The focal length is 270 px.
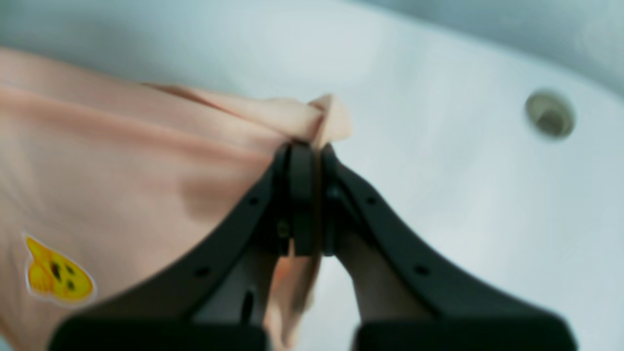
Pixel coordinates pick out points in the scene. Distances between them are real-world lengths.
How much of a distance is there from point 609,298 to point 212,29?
0.608m

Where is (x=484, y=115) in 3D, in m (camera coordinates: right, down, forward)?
(0.236, -0.083, 0.365)

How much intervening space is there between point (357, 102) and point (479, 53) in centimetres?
20.0

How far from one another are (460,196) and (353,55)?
24.2 centimetres

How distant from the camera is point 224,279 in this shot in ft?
0.190

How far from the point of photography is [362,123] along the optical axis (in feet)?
1.185

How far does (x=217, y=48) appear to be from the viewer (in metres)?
0.367

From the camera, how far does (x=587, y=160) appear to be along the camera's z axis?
35.3 cm

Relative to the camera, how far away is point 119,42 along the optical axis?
1.185 feet

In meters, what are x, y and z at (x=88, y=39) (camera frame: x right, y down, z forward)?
(-0.304, -0.186, 0.358)

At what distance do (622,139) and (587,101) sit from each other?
0.069 m

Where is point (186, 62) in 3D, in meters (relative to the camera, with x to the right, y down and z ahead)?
(-0.169, -0.153, 0.358)

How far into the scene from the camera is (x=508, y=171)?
1.136 ft

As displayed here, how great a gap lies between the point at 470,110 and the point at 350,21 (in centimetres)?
21.6

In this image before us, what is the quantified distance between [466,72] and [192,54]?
0.384m

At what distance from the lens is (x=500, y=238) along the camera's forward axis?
1.051 ft

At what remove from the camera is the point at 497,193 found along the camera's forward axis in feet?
1.106

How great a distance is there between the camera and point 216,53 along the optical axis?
365 millimetres
